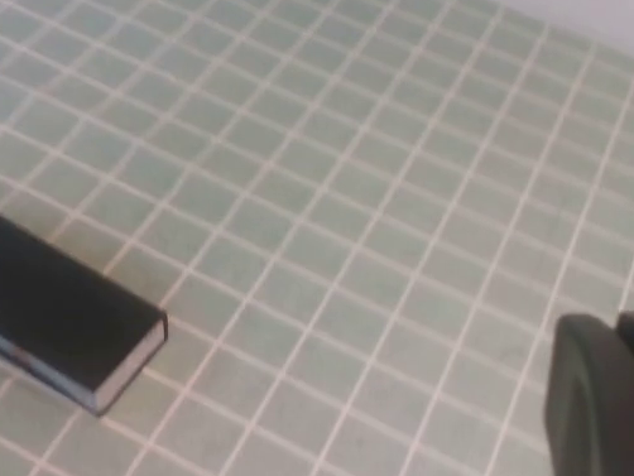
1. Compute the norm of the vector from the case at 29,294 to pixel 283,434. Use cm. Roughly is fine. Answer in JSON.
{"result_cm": 18}
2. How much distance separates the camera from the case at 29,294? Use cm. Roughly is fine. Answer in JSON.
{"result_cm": 48}
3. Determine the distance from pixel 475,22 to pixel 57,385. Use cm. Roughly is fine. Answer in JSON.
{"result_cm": 52}
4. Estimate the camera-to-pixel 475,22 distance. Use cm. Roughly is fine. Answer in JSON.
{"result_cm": 75}
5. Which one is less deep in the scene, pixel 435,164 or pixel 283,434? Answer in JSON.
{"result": "pixel 283,434"}
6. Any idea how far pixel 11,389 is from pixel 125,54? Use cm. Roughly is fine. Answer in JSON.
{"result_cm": 32}
